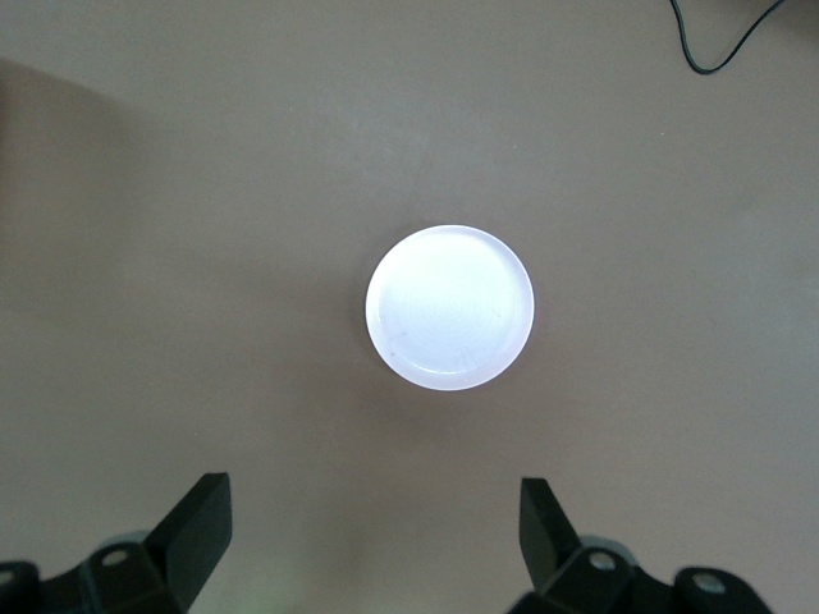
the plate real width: 18cm
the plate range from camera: 56cm
